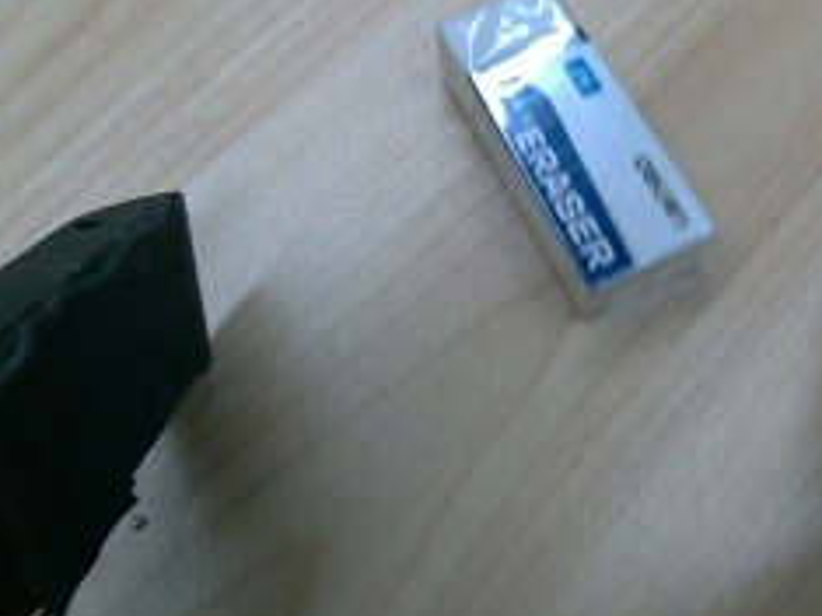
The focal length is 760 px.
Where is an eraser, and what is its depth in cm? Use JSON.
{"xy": [571, 141], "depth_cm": 9.3}
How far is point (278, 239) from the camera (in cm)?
10.1
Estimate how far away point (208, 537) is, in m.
0.09
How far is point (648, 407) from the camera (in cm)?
9.3
